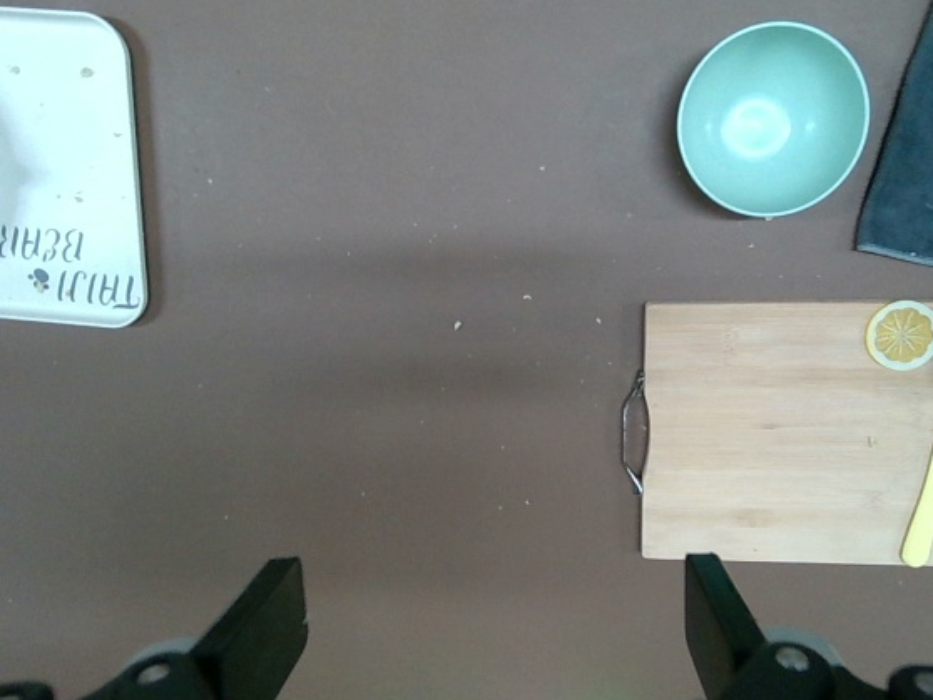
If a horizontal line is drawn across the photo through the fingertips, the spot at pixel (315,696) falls below it.
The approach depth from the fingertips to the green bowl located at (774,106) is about 350 millimeters.
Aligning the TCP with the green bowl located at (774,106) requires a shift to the right.
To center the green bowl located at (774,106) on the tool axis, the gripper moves 194 millimeters right and 191 millimeters up.
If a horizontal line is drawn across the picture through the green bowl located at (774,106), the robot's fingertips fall below it.
